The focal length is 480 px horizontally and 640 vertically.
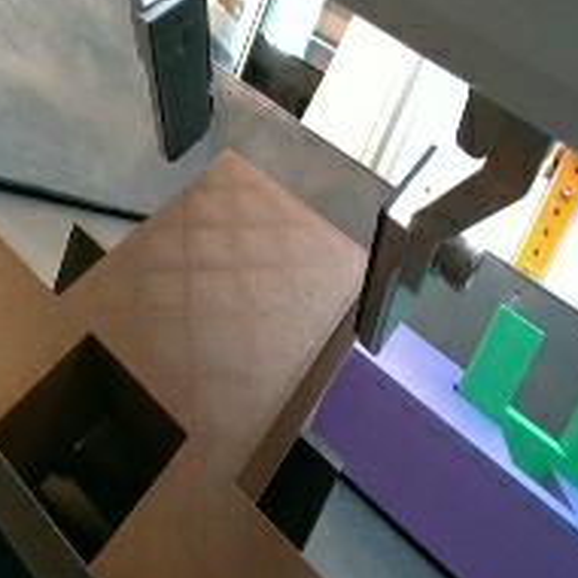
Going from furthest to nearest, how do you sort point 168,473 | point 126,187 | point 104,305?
point 126,187 → point 104,305 → point 168,473

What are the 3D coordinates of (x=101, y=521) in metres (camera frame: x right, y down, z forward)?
(-0.055, 0.051, 0.133)

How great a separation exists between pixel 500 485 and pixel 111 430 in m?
0.195

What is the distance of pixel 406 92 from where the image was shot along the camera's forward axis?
24.72 inches

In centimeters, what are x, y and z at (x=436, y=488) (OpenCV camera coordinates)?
(7.6, 7.8, 25.1)

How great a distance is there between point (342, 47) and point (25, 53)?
0.448m

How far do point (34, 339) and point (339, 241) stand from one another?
0.090 metres

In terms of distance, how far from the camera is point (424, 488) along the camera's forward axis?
0.830 feet

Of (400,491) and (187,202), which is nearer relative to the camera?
(187,202)

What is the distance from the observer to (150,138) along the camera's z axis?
48.8 cm

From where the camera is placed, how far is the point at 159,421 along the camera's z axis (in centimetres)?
11.2

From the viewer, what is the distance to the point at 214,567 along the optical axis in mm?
91

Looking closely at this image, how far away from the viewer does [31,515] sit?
81 mm

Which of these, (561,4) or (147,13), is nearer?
(561,4)

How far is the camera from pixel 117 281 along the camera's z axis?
126mm

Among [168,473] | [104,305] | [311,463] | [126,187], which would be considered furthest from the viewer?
[126,187]

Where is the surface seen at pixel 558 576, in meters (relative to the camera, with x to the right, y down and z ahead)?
(0.128, 0.104, 0.233)

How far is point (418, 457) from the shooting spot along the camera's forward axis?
0.254 metres

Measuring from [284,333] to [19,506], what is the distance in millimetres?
69

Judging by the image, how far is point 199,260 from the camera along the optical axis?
0.441ft

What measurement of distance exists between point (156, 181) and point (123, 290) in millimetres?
377

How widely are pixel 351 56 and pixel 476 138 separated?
616 millimetres

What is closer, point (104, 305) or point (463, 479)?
point (104, 305)
